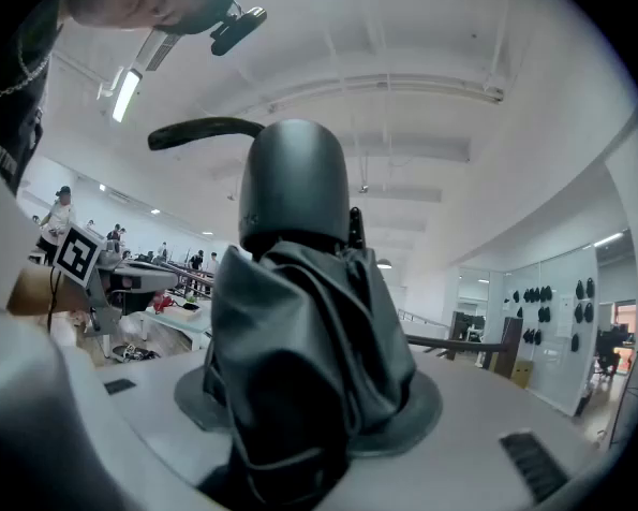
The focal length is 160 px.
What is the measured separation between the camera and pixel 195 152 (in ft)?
8.408

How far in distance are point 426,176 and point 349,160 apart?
153.0 cm

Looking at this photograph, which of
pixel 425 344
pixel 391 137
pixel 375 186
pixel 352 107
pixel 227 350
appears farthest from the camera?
pixel 375 186

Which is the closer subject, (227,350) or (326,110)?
(227,350)

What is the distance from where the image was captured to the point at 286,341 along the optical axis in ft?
0.322

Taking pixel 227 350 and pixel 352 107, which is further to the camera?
pixel 352 107

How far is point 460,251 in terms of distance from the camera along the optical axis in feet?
7.094

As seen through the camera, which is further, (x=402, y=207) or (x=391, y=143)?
(x=402, y=207)

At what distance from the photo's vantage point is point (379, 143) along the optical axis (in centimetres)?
218.6

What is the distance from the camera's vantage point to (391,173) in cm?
281.8

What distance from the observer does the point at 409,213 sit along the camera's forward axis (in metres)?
4.036

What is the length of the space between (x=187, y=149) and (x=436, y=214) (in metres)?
5.765

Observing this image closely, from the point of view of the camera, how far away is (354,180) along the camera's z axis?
131.56 inches

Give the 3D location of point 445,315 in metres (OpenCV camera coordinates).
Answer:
(2.790, 1.308, 2.966)

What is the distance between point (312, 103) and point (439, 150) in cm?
195.1

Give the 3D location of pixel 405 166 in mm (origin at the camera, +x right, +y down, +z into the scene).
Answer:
(1594, -1598, 2544)

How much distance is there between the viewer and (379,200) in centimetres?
379.1

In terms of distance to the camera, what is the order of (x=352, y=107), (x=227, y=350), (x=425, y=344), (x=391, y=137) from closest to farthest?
(x=227, y=350), (x=425, y=344), (x=352, y=107), (x=391, y=137)

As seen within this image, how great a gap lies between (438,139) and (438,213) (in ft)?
6.364

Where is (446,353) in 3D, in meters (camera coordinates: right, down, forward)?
(2.097, 1.599, 2.037)

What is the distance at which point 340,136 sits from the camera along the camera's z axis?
222.4 cm

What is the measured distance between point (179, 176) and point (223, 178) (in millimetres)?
1386

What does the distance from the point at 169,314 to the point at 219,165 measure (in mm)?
3508
